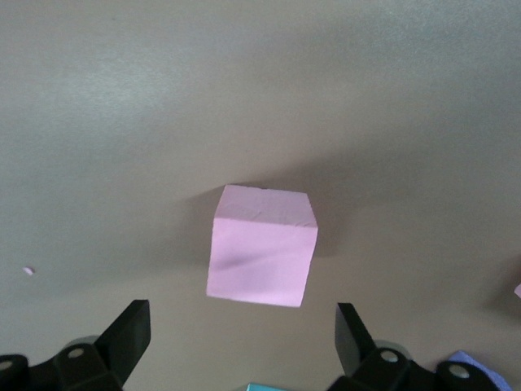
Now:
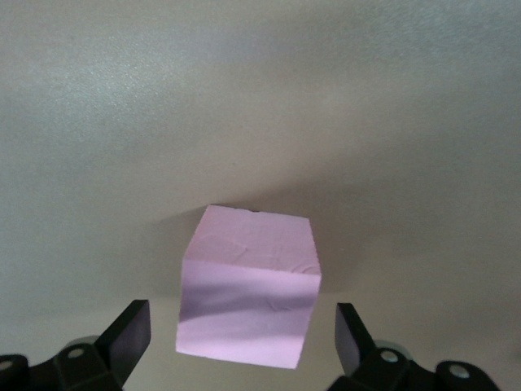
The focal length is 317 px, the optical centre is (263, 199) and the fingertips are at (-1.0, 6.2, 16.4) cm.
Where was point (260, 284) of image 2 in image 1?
[272, 236]
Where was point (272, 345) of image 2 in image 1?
[281, 286]
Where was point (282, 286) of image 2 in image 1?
[288, 237]
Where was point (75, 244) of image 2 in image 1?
[115, 221]
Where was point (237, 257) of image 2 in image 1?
[254, 217]
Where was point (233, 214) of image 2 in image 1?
[247, 190]
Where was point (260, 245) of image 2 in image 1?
[271, 210]
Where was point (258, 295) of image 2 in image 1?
[270, 245]
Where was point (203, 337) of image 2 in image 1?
[228, 281]
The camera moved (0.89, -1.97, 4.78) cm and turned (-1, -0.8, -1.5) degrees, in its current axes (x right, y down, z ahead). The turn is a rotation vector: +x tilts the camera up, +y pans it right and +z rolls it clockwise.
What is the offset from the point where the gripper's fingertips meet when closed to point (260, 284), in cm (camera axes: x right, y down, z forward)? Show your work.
In image 1: (272, 236)
Lens distortion: small
Without the rotation = (272, 236) rotated by (1, 0.8, 1.5) degrees = (276, 231)
Parallax in y = 231 - 284 = -53 px
Pixels from centre = 231 - 199 = 32 px
Depth = (focal length * move down - pixels from centre * move ahead) / parallax = (317 * (-1.97) - 32 * 4.78) / (-53) = (-624.49 - 152.96) / (-53) = -777.45 / (-53) = 14.7 cm
Right of the camera = (x - centre x) * depth / focal length = (260 - 263) * 14.7 / 317 = -0.1 cm
Down from the camera = (y - centre y) * depth / focal length = (284 - 199) * 14.7 / 317 = 3.9 cm
Offset = (right, down, depth) - fingertips = (-0.1, 3.9, 14.7) - (-1.0, 6.2, 16.4) = (0.9, -2.3, -1.7) cm
Between the fingers? no
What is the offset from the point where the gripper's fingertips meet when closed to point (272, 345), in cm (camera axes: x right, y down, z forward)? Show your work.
In image 1: (281, 286)
Lens distortion: small
Without the rotation = (281, 286) rotated by (1, 0.8, 1.5) degrees = (283, 281)
Parallax in y = 281 - 345 = -64 px
Pixels from centre = 281 - 199 = 82 px
Depth = (focal length * move down - pixels from centre * move ahead) / parallax = (317 * (-1.97) - 82 * 4.78) / (-64) = (-624.49 - 391.96) / (-64) = -1016.45 / (-64) = 15.9 cm
Right of the camera = (x - centre x) * depth / focal length = (272 - 263) * 15.9 / 317 = 0.5 cm
Down from the camera = (y - centre y) * depth / focal length = (345 - 199) * 15.9 / 317 = 7.3 cm
Offset = (right, down, depth) - fingertips = (0.5, 7.3, 15.9) - (-1.0, 6.2, 16.4) = (1.5, 1.1, -0.5) cm
Between the fingers? maybe
